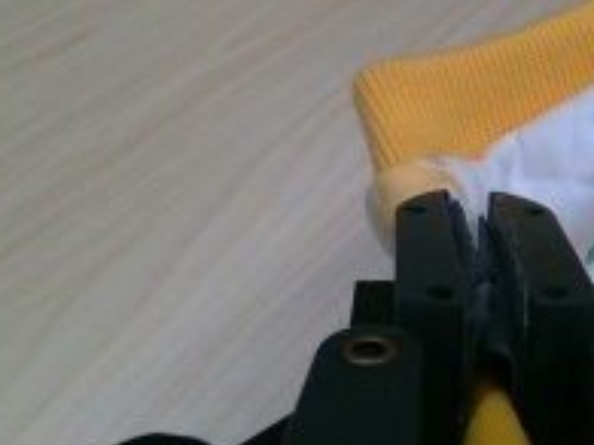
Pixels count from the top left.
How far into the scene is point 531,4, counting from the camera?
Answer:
Depth: 30.0 centimeters.
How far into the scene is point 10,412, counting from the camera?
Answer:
Depth: 22.4 centimeters.
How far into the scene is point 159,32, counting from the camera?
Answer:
Depth: 32.0 centimeters.
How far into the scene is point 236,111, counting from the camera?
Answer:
Depth: 28.5 centimeters.
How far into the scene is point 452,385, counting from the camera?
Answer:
Depth: 7.5 centimeters.
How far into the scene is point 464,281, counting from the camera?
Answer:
Depth: 8.0 centimeters.
